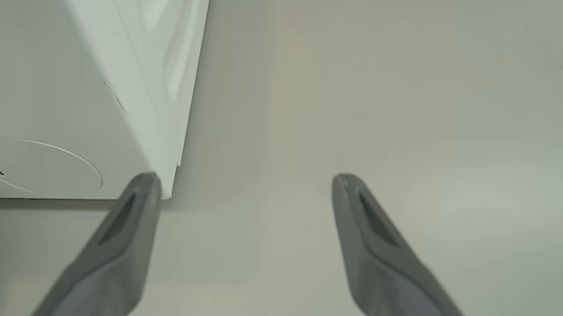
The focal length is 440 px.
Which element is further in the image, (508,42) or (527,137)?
(508,42)

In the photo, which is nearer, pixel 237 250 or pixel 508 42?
pixel 237 250

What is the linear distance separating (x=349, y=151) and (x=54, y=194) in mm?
323

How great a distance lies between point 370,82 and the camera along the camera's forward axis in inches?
22.70

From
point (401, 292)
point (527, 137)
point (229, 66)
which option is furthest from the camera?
point (229, 66)

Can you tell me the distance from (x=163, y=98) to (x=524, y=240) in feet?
1.229

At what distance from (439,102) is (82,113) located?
0.411 metres

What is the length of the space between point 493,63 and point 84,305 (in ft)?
2.019

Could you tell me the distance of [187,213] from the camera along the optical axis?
0.465 m

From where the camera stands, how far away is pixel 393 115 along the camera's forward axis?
0.543 meters

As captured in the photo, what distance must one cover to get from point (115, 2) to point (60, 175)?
181 millimetres

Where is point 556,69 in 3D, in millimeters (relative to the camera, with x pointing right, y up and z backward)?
(333, 108, -582)

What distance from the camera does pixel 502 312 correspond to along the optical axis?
406 millimetres

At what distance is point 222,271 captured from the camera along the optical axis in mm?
427

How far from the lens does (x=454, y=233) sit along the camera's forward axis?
1.485ft

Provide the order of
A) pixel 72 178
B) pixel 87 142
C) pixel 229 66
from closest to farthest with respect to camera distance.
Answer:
1. pixel 87 142
2. pixel 72 178
3. pixel 229 66

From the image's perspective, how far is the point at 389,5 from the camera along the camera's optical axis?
666mm

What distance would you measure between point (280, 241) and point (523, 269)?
227mm

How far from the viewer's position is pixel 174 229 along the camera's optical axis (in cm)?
45.3

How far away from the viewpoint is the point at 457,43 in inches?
24.21

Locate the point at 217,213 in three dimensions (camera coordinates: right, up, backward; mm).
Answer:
(-70, -59, -465)

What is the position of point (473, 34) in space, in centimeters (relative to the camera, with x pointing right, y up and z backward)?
(25.1, 16.5, -62.5)

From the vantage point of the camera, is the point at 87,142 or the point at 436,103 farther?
the point at 436,103
